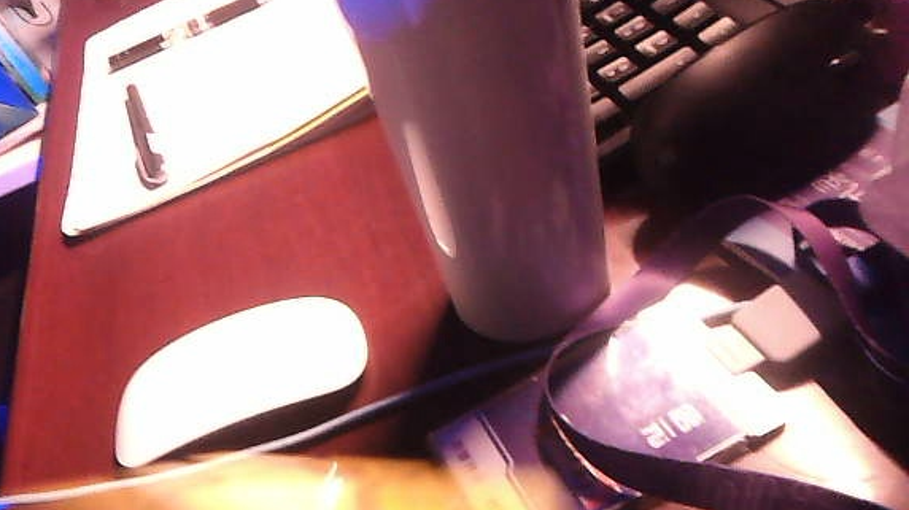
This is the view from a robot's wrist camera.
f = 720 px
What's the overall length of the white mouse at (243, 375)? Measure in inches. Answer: 4.5 inches.
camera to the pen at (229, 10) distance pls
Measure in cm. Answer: I'd say 57.6 centimetres.
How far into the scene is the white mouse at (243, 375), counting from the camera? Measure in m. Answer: Around 0.300 metres.
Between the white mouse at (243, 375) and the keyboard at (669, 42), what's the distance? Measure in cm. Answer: Approximately 23.3 centimetres.
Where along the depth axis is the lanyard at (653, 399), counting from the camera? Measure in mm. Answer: I'd estimate 243 millimetres.
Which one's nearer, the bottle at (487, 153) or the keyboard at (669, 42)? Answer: Pretty sure it's the bottle.
